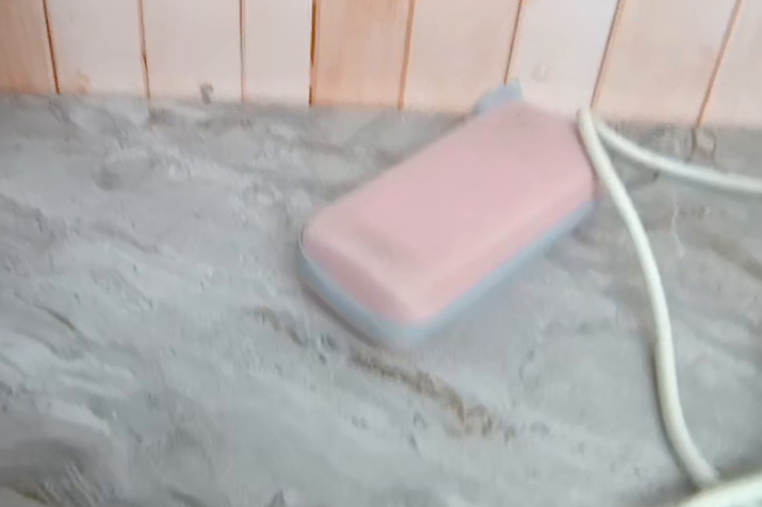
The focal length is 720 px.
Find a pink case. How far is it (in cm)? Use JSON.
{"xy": [421, 236], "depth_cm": 30.6}
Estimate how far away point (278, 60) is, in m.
0.468
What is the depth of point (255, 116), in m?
0.451
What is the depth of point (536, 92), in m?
0.480
